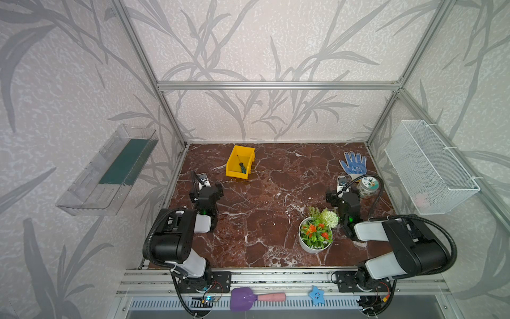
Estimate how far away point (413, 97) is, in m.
0.91
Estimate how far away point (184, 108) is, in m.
1.08
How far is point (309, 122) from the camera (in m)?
1.18
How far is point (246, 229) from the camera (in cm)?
89.1
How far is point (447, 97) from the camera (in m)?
0.75
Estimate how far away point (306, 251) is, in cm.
80.8
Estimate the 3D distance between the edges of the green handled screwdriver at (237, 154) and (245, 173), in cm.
15.2
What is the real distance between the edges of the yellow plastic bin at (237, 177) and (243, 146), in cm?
18.4
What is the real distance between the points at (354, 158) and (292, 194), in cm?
45.3
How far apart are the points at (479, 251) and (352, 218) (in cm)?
39.3
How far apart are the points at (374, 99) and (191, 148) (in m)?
1.09
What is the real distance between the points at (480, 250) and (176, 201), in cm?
119.9
